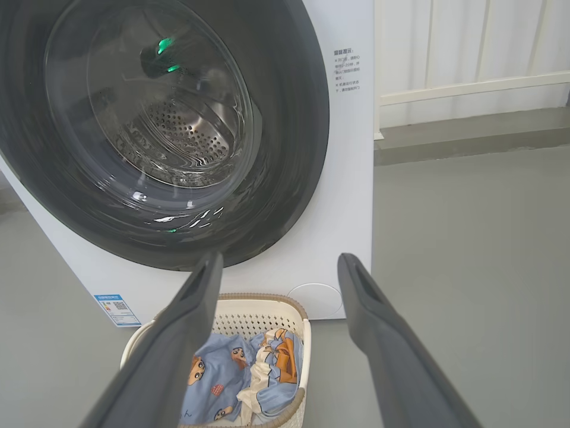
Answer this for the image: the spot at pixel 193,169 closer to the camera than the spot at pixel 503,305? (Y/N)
Y

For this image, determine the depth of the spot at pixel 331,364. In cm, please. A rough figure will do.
54 centimetres

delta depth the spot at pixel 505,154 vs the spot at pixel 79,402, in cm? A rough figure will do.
62 centimetres

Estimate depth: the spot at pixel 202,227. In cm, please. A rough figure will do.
46 centimetres

